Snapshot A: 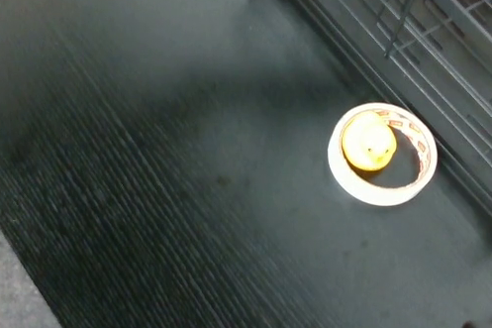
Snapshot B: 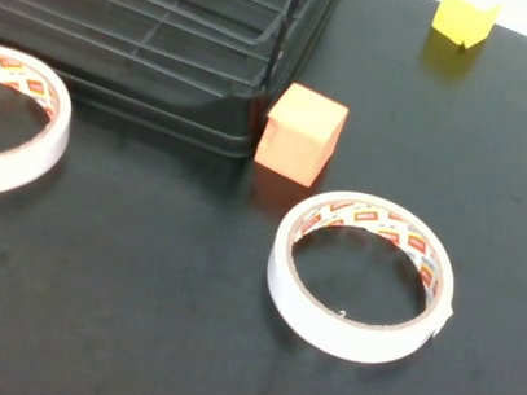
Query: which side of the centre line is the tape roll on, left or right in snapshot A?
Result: right
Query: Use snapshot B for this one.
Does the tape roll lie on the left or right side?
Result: right
